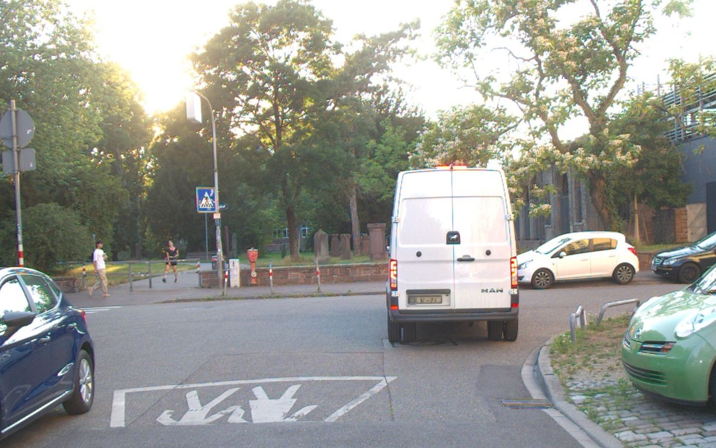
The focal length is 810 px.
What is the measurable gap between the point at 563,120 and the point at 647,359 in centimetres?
2182

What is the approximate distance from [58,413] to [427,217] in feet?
19.1

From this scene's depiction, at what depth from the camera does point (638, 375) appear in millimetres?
7554

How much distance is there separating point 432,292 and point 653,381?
4.80 meters

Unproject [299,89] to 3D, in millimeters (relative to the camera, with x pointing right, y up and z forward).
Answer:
(-3138, 6873, 43881)

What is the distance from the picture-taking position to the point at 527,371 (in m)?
10.1

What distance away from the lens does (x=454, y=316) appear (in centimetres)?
1152

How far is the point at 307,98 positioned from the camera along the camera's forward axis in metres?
43.4

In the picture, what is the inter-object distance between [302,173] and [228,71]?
21.4 ft

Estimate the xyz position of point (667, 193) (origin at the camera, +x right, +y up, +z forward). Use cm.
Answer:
(1417, 134, 3672)

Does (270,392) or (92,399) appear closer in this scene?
(92,399)

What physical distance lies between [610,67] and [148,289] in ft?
61.7

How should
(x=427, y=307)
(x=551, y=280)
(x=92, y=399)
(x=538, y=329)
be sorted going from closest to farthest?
(x=92, y=399) < (x=427, y=307) < (x=538, y=329) < (x=551, y=280)

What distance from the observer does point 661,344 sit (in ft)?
23.3

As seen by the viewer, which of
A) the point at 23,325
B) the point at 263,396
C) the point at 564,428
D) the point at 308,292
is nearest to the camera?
the point at 23,325

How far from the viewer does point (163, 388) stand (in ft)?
31.3

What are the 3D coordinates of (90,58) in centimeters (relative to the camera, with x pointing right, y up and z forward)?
(-1152, 677, 3558)

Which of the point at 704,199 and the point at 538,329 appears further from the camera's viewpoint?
the point at 704,199

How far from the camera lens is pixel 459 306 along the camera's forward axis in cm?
1165

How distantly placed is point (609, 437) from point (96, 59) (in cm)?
3368

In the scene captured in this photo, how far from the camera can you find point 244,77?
43845 mm

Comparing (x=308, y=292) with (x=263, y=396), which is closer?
(x=263, y=396)

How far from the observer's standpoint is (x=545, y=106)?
25.5 meters
